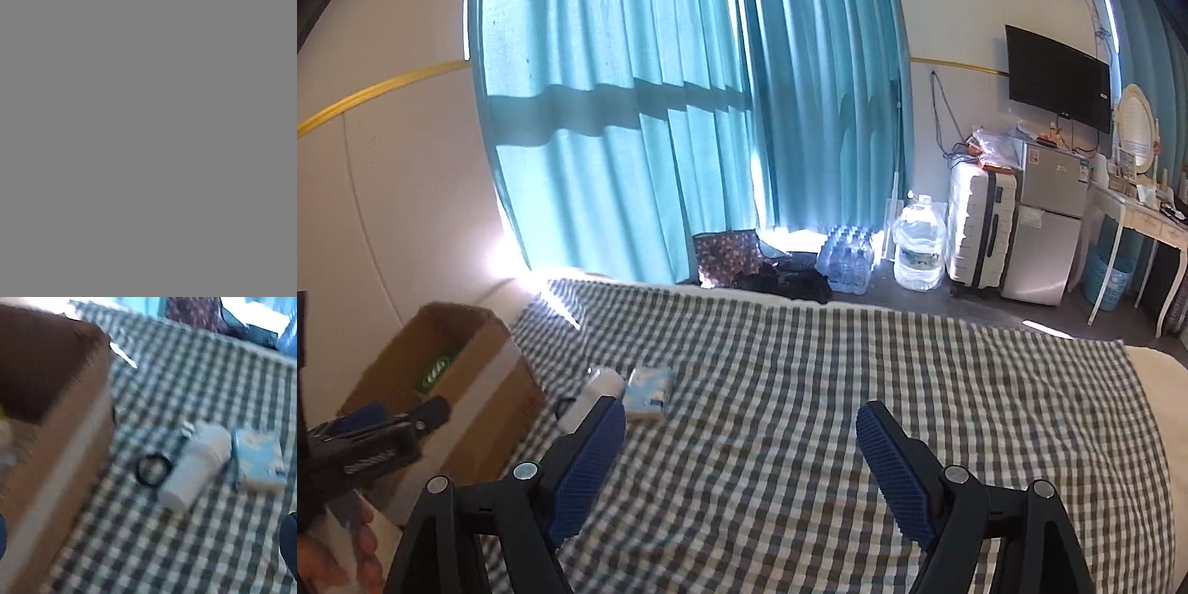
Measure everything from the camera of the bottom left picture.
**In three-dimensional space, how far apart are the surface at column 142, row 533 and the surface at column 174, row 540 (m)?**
0.030 m.

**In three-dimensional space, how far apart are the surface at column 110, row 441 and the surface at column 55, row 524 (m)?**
0.124 m.

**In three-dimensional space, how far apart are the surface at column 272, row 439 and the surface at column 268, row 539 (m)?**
0.120 m.

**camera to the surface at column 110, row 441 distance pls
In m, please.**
0.347 m.

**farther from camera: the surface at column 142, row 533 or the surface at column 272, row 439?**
The surface at column 272, row 439.

